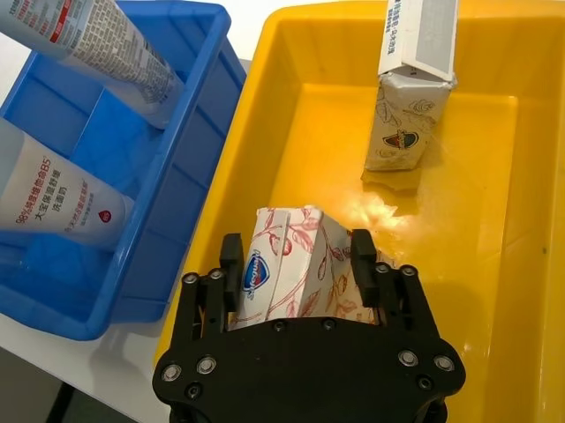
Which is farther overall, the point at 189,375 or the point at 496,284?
the point at 496,284

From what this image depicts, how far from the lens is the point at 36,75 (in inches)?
11.80

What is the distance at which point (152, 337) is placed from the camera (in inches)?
10.55

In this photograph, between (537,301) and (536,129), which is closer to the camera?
(537,301)

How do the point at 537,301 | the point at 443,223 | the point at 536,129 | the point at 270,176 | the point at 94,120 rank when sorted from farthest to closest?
the point at 94,120 > the point at 270,176 > the point at 443,223 > the point at 536,129 > the point at 537,301

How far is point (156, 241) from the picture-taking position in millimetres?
237

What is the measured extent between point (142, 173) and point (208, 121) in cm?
9.3

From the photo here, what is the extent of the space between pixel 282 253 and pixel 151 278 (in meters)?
0.13

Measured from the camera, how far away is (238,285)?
0.15 meters

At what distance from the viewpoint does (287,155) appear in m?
0.28

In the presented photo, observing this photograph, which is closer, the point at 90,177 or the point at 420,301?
the point at 420,301

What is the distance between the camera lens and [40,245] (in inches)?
12.59

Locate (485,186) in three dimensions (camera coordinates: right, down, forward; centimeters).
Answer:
(13.4, -1.6, 22.9)

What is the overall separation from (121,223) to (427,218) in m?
0.22

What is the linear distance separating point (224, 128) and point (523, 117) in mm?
215

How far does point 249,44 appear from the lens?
33.0 centimetres

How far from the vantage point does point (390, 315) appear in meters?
0.14

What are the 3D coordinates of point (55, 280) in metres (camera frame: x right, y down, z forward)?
(-0.197, 0.061, 0.297)

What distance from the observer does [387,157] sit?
222mm

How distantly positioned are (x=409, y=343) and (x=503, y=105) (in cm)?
20.7

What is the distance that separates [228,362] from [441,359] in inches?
2.68

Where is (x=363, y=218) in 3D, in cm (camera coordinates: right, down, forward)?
(5.6, 0.6, 24.3)

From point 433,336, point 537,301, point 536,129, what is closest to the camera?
point 433,336
